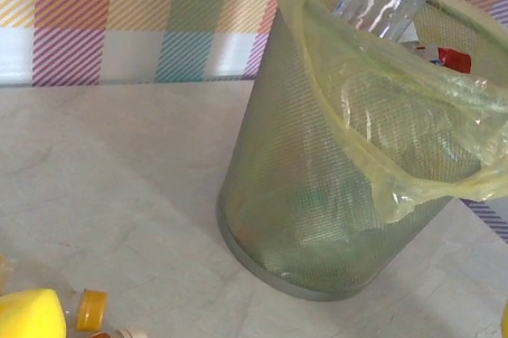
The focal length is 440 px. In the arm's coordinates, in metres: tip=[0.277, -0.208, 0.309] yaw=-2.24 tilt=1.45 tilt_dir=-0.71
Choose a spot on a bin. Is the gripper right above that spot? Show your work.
Bin: at (375, 199)
Going straight down, the gripper lands: below the image
Error right in the image ≈ 0.115 m
Error up in the image ≈ 0.195 m
Image right, in the arm's axes = (cos(yaw), sin(yaw)) = (cos(-2.24), sin(-2.24)) = (-0.620, -0.784)
Image up, in the arm's axes = (-sin(yaw), cos(yaw)) = (0.784, -0.620)
Move = error right * image right + error up * image up = 0.115 * (-0.620, -0.784) + 0.195 * (0.784, -0.620) = (0.082, -0.211) m
Goal = tip + move = (0.277, -0.208) + (0.082, -0.211) = (0.359, -0.419) m
Length of the move = sqrt(0.082^2 + (-0.211)^2) = 0.226 m
Lined up (within 0.02 m)? 0.226 >= 0.02, so no
